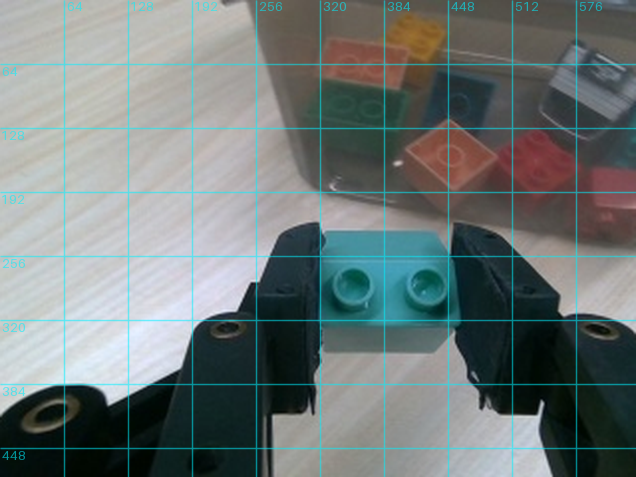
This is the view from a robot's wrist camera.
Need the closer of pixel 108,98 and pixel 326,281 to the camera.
pixel 326,281
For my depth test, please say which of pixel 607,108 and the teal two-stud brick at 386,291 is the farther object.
pixel 607,108
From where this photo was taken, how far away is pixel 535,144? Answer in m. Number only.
0.154
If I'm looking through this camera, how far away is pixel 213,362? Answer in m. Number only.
0.063
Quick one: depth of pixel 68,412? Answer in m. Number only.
0.058
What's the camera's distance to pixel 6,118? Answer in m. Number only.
0.267
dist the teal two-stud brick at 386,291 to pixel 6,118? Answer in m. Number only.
0.280
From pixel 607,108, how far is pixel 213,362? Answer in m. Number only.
0.138
